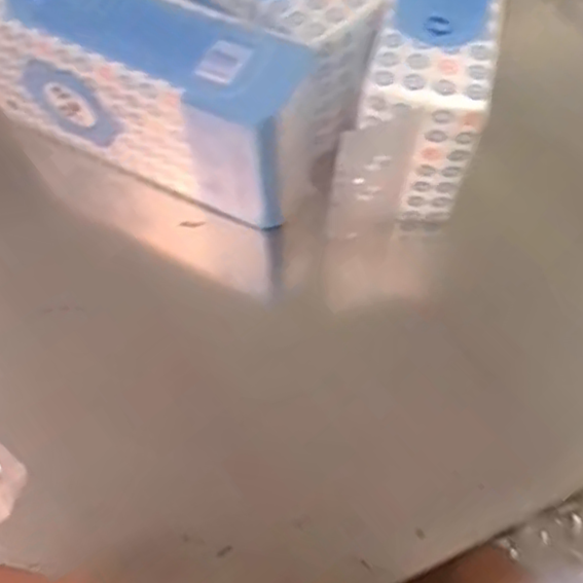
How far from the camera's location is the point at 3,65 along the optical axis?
0.60m

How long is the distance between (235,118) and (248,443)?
17.15 inches

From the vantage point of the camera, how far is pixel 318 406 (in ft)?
2.64

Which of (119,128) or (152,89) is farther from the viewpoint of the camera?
(119,128)

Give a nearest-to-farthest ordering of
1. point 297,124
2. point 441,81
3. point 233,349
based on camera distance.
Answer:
point 441,81, point 297,124, point 233,349

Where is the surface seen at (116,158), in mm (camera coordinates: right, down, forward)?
(-168, -127, 656)

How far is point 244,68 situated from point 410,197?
7.30 inches

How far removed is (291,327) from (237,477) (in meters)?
0.19

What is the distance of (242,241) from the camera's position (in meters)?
0.68

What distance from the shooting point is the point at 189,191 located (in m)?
0.64

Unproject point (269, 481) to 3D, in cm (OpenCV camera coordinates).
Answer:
(-2.6, 21.9, 83.0)

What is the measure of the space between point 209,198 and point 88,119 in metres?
0.13

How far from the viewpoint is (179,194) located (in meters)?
0.66

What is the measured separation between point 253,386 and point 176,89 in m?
0.40

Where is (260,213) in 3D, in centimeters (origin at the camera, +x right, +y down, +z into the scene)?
(-2.8, -7.0, 62.2)

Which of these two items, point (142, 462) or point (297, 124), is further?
point (142, 462)

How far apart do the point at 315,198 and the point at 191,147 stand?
0.13 meters

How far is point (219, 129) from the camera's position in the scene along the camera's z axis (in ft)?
1.78

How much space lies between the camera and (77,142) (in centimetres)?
66.4

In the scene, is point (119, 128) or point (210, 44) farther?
point (119, 128)

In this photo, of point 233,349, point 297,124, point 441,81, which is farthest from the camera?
point 233,349

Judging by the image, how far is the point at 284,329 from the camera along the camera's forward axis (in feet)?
2.60

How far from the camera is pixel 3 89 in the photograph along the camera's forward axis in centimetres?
64.3
